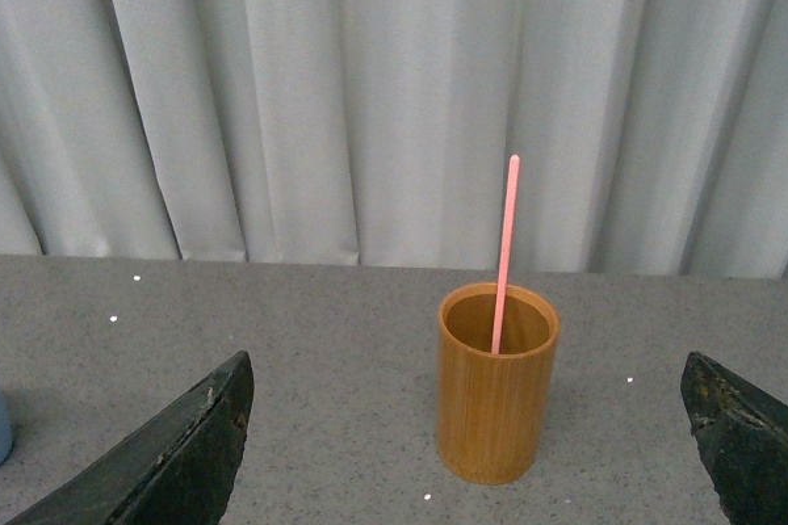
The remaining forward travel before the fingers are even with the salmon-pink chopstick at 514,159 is 11 in.
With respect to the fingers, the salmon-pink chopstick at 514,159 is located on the right.
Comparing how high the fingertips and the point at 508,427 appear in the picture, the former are higher.
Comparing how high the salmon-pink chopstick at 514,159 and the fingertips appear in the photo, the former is higher.
